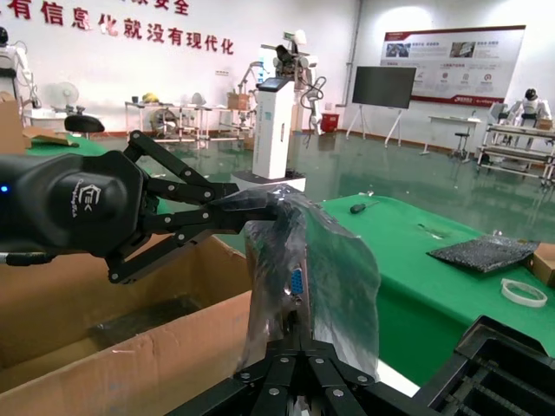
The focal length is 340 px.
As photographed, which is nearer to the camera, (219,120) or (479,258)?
(479,258)

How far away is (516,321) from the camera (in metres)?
0.701

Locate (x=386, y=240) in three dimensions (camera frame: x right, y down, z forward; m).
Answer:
(0.328, 0.092, 1.040)

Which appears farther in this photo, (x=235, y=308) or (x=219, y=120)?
(x=219, y=120)

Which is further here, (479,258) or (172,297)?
(479,258)

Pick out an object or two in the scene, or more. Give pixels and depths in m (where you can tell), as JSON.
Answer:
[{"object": "box", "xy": [130, 347], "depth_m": 0.314}, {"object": "packaging", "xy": [308, 278]}]

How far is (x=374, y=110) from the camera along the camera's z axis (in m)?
7.106

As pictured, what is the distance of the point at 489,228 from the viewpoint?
3.377 meters

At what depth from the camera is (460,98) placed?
6.230 metres

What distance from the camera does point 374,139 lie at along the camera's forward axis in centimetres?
731.4

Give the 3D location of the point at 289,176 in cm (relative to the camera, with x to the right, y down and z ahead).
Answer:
(9.9, -34.2, 343.0)

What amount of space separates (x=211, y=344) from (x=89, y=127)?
374.8cm

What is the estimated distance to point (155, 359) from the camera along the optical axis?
33.5cm

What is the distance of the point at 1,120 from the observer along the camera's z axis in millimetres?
1339

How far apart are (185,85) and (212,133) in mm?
900

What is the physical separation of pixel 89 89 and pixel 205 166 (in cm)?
216.2

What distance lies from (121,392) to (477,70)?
23.862 feet

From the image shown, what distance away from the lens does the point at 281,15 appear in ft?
20.197
